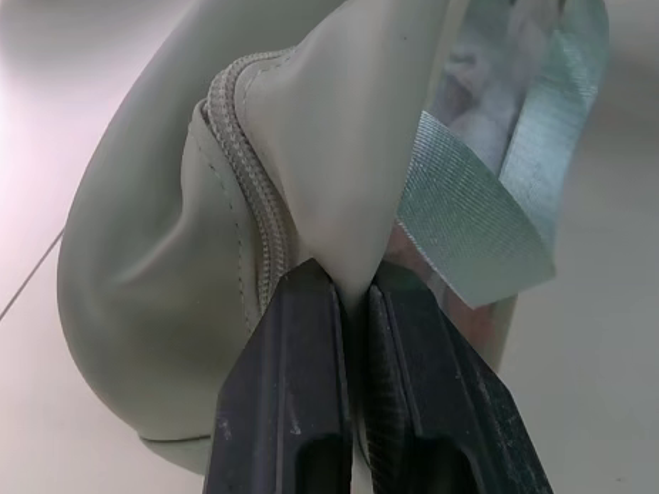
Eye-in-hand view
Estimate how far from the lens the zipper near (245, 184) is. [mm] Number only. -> 94
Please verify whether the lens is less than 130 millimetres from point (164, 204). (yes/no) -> yes
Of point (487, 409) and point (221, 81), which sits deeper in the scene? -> point (221, 81)
